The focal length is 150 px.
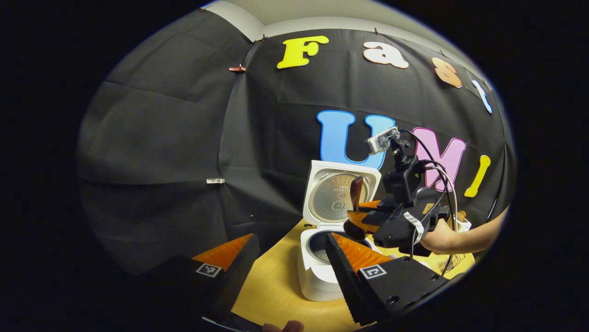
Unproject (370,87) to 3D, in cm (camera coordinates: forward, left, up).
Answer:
(48.9, -33.7, 40.4)

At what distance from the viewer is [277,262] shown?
16.98 inches

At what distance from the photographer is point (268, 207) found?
0.833 meters

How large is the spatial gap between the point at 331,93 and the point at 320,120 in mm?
154

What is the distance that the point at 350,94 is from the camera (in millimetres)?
534

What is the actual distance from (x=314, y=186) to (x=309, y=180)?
0.028 m

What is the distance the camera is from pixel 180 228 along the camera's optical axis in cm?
46.3

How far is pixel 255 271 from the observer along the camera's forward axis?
0.367 meters

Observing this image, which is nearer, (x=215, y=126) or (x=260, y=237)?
(x=215, y=126)

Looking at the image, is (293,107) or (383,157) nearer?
(383,157)

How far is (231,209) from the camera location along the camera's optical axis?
29.38 inches

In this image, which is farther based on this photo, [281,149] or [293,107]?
[281,149]

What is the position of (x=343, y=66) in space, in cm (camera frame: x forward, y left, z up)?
(51.0, -23.4, 55.2)

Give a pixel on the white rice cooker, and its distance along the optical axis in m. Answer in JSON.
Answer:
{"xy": [317, 276], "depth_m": 0.208}

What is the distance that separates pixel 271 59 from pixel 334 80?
41.8cm

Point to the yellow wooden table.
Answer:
[269,295]

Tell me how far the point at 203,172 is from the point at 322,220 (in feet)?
1.830

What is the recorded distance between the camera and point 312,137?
2.136 feet

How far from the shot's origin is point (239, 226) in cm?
78.1
